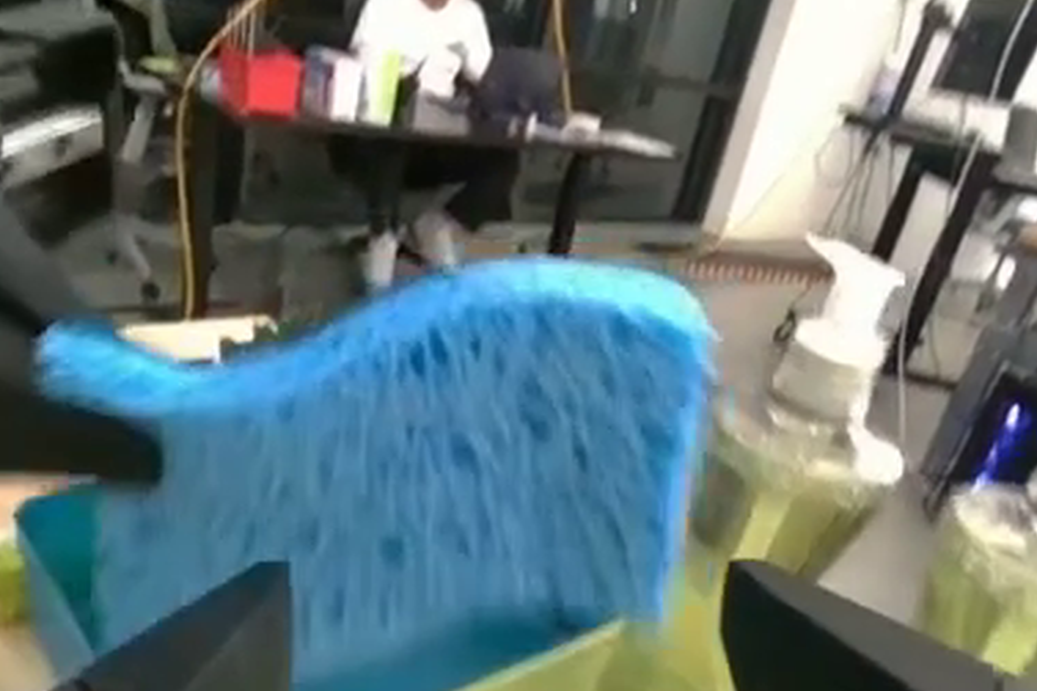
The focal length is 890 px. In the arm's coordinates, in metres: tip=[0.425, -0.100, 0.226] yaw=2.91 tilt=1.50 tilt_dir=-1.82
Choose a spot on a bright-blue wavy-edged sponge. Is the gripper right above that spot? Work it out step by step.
Bright-blue wavy-edged sponge: pixel (422, 469)
Spot straight below the gripper: below the image
Offset right in the image ≈ -0.013 m
Offset up in the image ≈ 0.015 m
Image right, in the arm's axes = (cos(yaw), sin(yaw)) = (cos(2.91), sin(2.91)) = (-0.973, 0.230)
Image up, in the arm's axes = (-sin(yaw), cos(yaw)) = (-0.230, -0.973)
Move = offset right * image right + offset up * image up = -0.013 * (-0.973, 0.230) + 0.015 * (-0.230, -0.973) = (0.009, -0.018) m
Target = tip + move = (0.425, -0.100) + (0.009, -0.018) = (0.434, -0.118) m
Distance to move = sqrt(0.009^2 + (-0.018)^2) = 0.02012 m
Lined up (within 0.02 m)? 0.02012 >= 0.02, so no
